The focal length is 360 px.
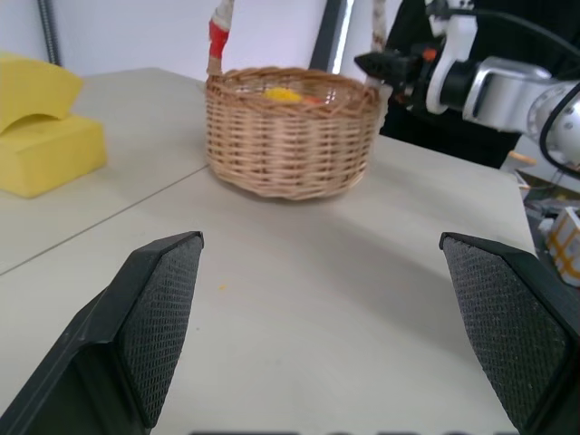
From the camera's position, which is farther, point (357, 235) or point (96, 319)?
point (357, 235)

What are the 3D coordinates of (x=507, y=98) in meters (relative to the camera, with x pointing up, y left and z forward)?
(0.113, -0.203, 0.331)

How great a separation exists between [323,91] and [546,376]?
19.31 inches

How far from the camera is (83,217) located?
33.6 centimetres

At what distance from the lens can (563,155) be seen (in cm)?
30.8

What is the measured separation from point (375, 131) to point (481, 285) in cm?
35.7

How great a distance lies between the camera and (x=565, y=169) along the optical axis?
1.039ft

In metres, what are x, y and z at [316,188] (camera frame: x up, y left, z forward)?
(0.033, -0.029, 0.395)

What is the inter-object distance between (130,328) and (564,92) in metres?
0.38

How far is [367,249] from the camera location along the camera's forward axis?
0.36m

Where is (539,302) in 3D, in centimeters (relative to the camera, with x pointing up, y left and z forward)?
(-1.5, -4.5, 6.4)

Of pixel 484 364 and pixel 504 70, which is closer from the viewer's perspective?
pixel 484 364

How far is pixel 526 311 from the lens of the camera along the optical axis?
0.07 meters

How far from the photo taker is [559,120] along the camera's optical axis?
11.81 inches

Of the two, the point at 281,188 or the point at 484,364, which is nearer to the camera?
the point at 484,364

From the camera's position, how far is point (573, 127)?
29.4 centimetres

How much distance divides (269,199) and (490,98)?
0.818 feet

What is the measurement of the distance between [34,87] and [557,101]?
0.48 meters

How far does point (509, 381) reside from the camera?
7.2 cm

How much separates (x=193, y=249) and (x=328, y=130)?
0.946 ft

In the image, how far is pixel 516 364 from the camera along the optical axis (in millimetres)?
70
